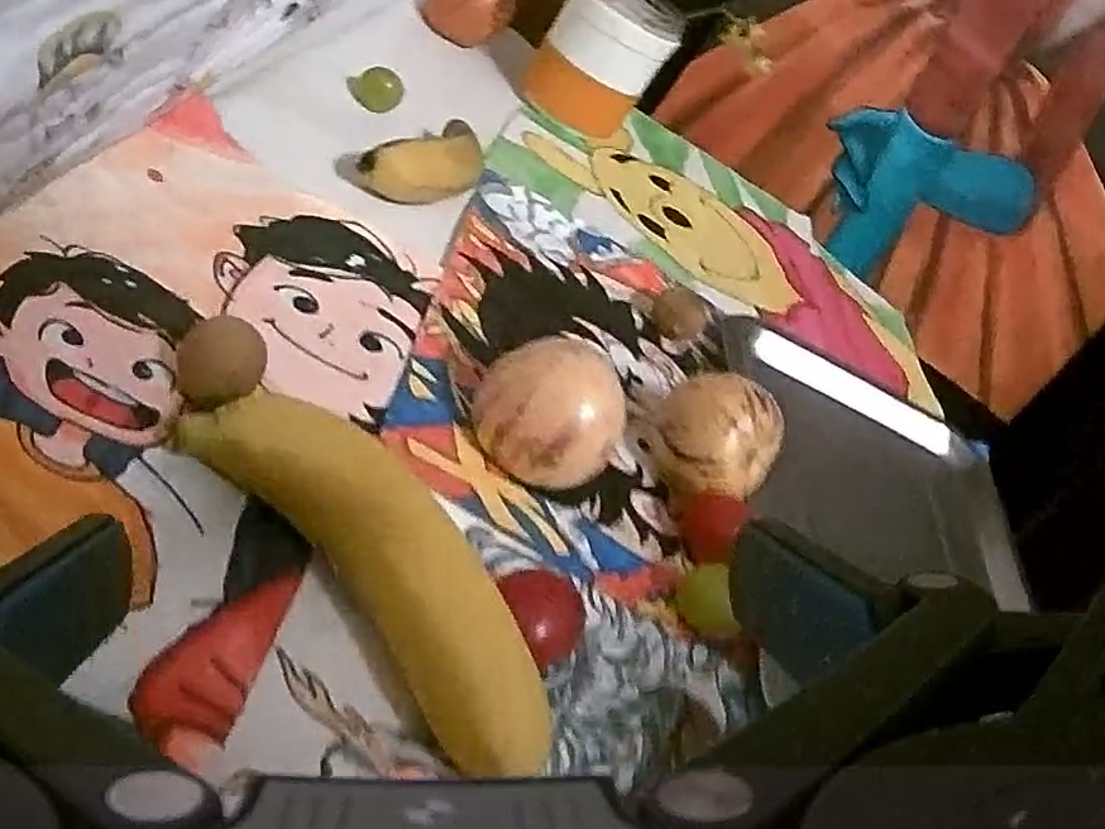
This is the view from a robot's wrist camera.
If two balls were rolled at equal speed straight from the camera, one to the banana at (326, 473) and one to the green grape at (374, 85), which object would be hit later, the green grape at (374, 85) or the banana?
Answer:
the green grape
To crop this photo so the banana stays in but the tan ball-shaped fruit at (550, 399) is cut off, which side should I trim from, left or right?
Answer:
right
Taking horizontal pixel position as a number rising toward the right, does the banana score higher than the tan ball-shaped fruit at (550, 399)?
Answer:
no
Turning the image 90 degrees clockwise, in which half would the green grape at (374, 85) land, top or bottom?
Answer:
top
